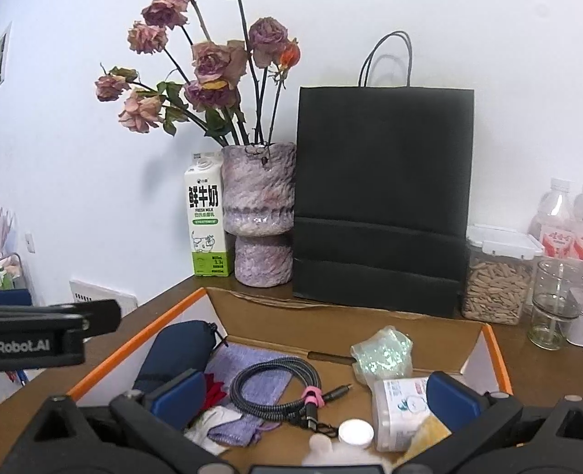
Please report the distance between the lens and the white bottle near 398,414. From the viewpoint of this photo, the white bottle near 398,414 is 0.227 metres away.
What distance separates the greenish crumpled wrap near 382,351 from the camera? The camera sees the greenish crumpled wrap near 382,351 at a depth of 0.299 metres.
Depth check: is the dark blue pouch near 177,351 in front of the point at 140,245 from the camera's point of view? yes
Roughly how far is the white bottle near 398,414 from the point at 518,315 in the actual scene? The point at 518,315 lies at a distance from the white bottle near 398,414 of about 0.315 metres.
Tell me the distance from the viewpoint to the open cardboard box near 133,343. Measured from the camera, the open cardboard box near 133,343 is 0.289 metres away.
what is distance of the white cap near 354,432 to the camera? The scene depth at the white cap near 354,432 is 0.248 metres.
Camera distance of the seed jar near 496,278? The scene depth at the seed jar near 496,278 is 0.413 metres.
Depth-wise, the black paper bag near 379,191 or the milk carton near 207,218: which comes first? Depth-wise, of the black paper bag near 379,191 and the milk carton near 207,218, the nearer is the black paper bag.
